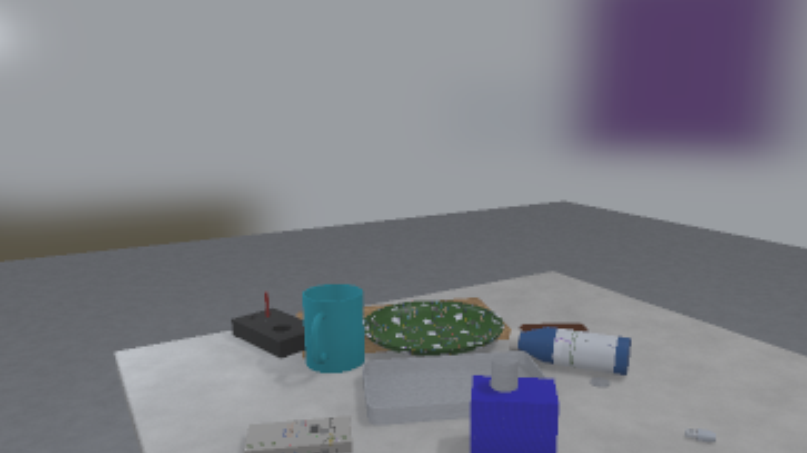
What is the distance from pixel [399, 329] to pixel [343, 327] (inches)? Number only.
7
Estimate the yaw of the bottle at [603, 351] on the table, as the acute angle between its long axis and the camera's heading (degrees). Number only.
64
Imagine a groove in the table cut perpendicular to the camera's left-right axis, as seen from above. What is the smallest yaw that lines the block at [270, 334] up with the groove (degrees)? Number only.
44
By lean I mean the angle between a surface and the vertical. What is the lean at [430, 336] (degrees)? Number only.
84
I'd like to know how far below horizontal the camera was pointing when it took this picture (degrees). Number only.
11
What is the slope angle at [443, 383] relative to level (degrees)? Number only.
0
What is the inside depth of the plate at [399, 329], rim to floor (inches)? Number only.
1
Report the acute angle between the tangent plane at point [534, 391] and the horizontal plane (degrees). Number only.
1
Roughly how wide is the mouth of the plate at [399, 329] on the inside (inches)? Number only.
8
